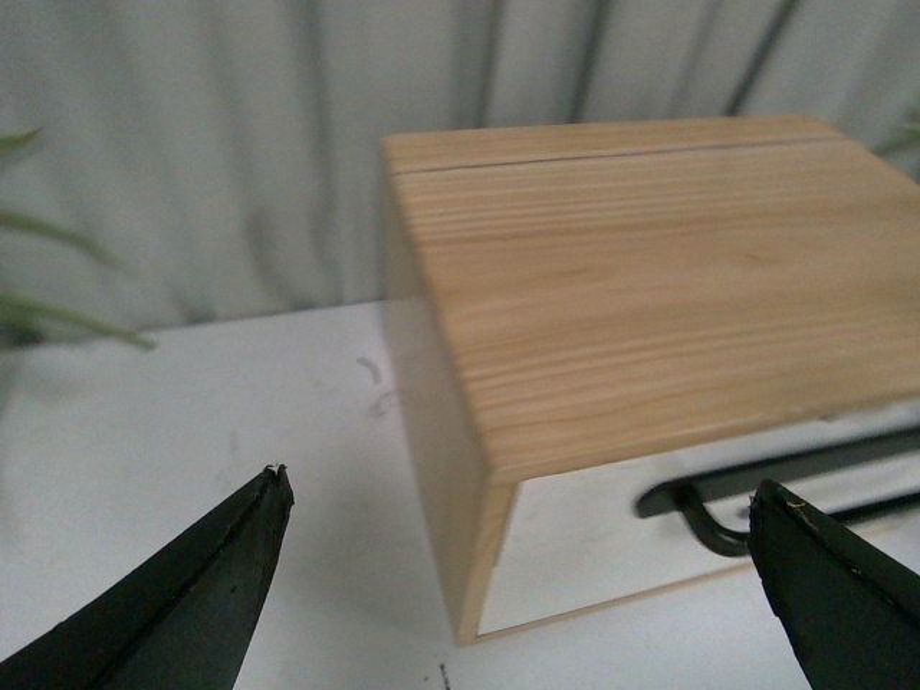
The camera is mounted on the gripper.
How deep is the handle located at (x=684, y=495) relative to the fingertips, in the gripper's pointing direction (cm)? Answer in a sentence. In the gripper's forward direction, the gap from the tips to the handle located at (x=684, y=495) measures 11.3 centimetres.
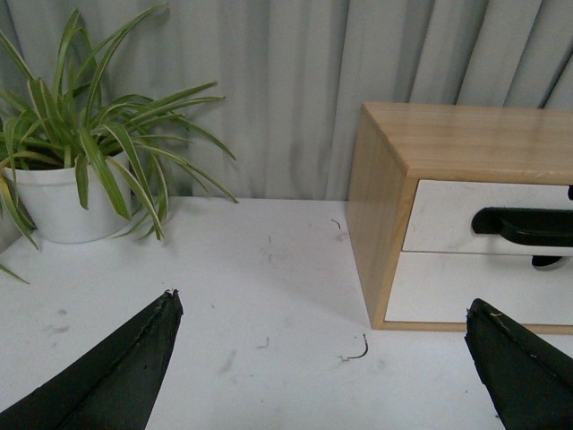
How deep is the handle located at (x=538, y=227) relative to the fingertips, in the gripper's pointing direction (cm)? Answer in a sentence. In the gripper's forward direction, the gap from the tips to the handle located at (x=538, y=227) measures 20.2 centimetres.
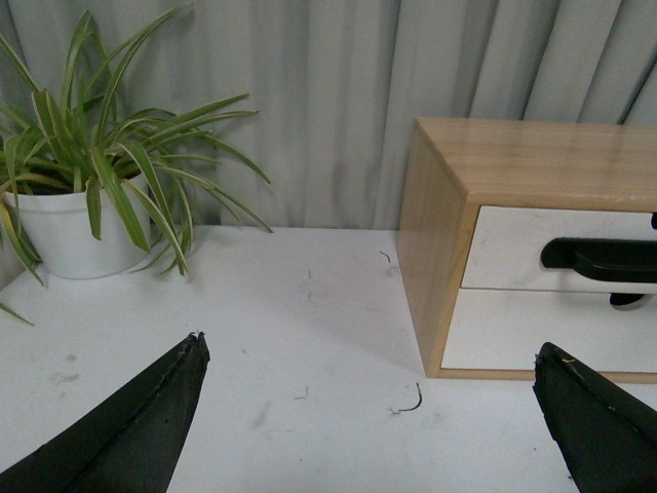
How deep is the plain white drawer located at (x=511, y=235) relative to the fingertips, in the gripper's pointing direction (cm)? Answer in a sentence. In the gripper's forward direction, the gap from the tips to the plain white drawer located at (x=511, y=235) measures 22.1 centimetres.
